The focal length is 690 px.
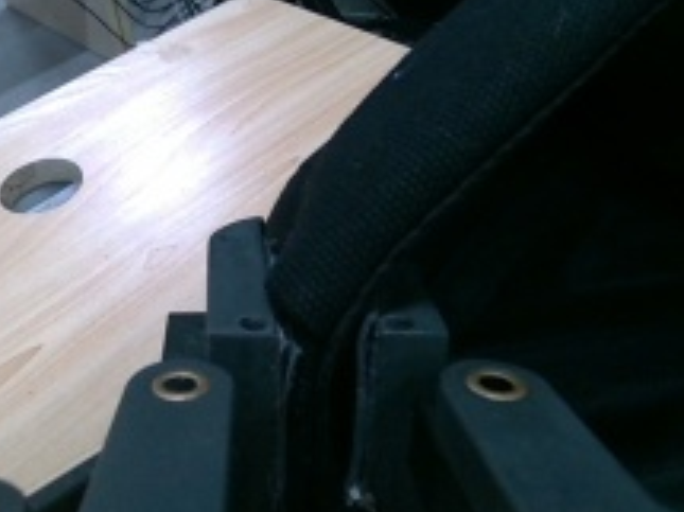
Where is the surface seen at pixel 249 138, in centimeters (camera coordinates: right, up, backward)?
(-5.4, 6.9, -39.8)

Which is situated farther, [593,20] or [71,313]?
[71,313]

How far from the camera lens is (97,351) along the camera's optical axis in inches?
11.41

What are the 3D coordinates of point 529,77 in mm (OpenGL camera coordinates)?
(22, 21, -86)

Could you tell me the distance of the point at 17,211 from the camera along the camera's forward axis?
353mm

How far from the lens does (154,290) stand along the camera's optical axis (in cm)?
31.5

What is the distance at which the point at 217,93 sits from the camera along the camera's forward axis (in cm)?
43.1

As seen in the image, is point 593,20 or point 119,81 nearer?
point 593,20

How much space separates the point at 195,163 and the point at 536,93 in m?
0.317

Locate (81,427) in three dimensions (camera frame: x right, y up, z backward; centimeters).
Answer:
(-10.4, -6.9, -26.4)

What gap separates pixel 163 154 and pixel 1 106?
1120 millimetres

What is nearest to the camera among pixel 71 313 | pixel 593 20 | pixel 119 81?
pixel 593 20

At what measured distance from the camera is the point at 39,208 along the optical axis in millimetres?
354

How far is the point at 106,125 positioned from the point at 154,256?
0.402 ft

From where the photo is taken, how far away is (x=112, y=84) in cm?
44.0

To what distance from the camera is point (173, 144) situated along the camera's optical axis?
39.3cm

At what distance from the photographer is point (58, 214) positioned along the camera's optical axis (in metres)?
0.352

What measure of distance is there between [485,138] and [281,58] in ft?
1.304

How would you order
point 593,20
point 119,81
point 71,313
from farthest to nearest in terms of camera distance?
point 119,81 → point 71,313 → point 593,20

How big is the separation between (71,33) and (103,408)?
56.48 inches

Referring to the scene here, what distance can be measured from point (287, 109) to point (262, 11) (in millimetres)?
134

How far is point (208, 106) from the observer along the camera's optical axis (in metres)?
0.421
